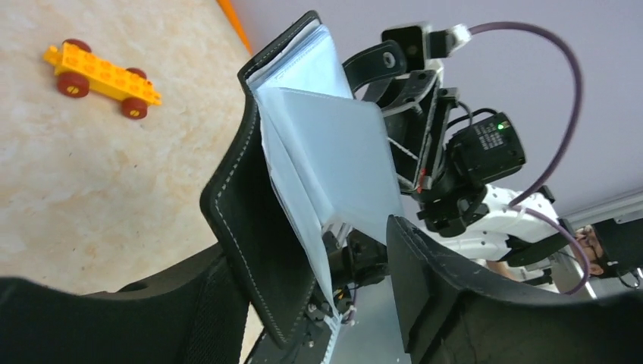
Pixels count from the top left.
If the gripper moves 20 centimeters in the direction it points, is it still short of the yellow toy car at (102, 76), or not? yes
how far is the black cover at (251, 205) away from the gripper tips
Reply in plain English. The straight-line distance between the gripper tips and the black cover at (251, 205) is 5.3 centimeters.
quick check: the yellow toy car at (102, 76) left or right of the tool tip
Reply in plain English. Aligning the TCP with the yellow toy car at (102, 76) requires a shift to the left.
